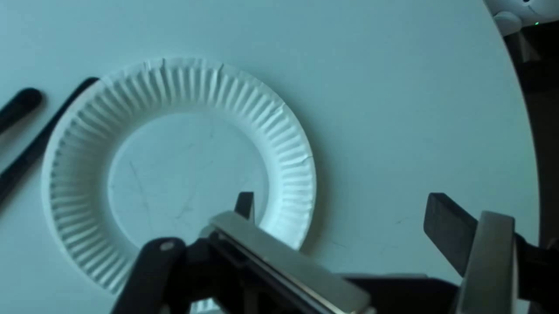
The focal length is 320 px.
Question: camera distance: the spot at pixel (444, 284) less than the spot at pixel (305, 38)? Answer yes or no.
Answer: Yes

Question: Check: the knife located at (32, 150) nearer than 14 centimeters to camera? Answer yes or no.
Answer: No

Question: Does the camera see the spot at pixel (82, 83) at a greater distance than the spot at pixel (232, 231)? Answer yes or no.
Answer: Yes

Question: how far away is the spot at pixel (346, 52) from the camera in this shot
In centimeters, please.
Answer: 29.0 centimeters

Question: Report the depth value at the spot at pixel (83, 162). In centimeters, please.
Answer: 26.3 centimeters

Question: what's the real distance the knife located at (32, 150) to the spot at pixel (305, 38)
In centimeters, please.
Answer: 24.7 centimeters

